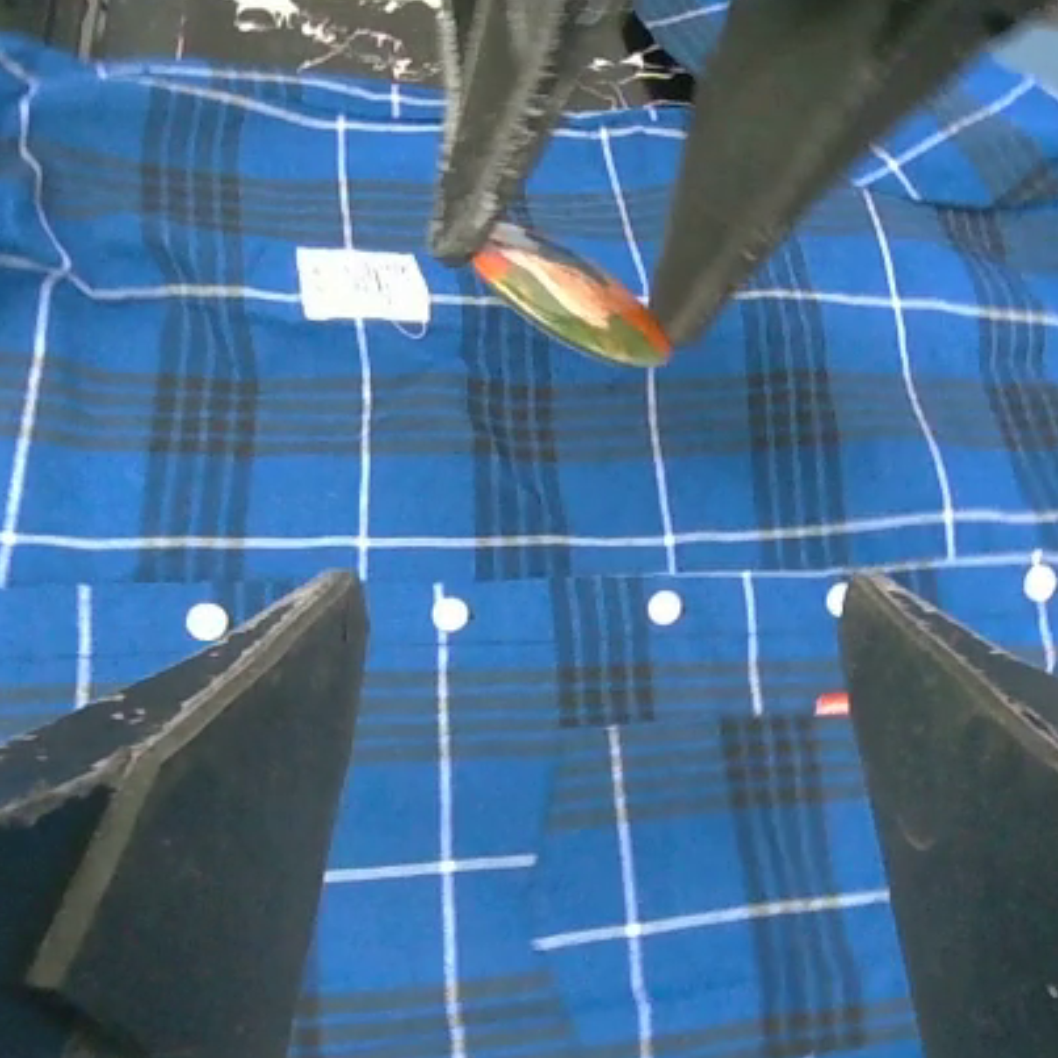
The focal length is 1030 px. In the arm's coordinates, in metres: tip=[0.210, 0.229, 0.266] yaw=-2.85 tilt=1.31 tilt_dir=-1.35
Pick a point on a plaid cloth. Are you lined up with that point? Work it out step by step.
Plaid cloth: pixel (61, 423)
Spot straight below the gripper: (435, 797)
Offset right in the picture ≈ -0.148 m
Offset up in the picture ≈ 0.130 m
Picture right, in the arm's axes = (cos(yaw), sin(yaw)) = (cos(-2.85), sin(-2.85)) = (-0.958, -0.287)
Picture up, in the arm's axes = (-sin(yaw), cos(yaw)) = (0.287, -0.958)
Move = offset right · picture right + offset up · picture up = -0.148 · (-0.958, -0.287) + 0.130 · (0.287, -0.958) = (0.179, -0.082) m
Goal = tip + move = (0.210, 0.229) + (0.179, -0.082) = (0.389, 0.147) m
Length of the move = √(0.179² + (-0.082)²) = 0.197 m
Lined up (within 0.02 m)? 0.197 ≥ 0.02, so no
